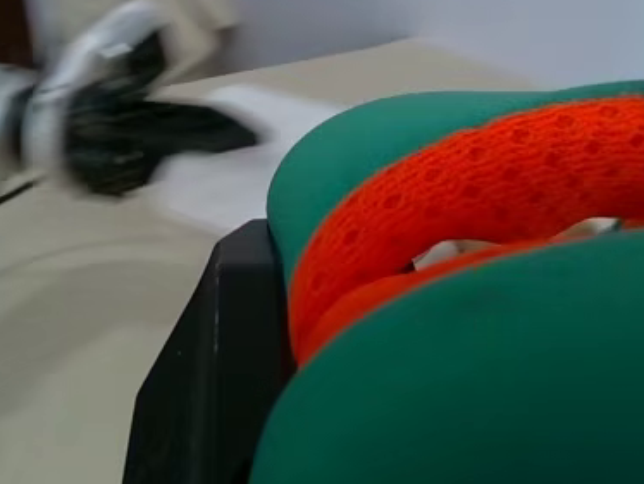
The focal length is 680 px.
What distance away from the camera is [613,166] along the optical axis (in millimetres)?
74

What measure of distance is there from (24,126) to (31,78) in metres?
0.029

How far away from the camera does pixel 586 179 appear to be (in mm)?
74

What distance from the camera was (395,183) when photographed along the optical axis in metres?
0.072

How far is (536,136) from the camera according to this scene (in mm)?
71

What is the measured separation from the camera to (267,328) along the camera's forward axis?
68mm

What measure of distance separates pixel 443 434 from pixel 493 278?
1.3 cm

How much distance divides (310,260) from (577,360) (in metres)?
0.028

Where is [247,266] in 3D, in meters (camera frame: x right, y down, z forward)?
(-0.008, 0.002, 0.071)

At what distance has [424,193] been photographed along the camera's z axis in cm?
7.2

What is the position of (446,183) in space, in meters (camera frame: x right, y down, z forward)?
(0.013, -0.006, 0.072)

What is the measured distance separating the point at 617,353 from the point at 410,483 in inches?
0.72

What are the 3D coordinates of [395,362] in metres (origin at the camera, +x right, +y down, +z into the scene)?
(0.006, 0.010, 0.057)

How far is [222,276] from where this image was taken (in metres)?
0.070

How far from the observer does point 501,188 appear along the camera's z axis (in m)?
0.073

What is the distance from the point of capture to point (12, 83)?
13.33 inches

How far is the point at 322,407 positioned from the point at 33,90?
32.9 cm
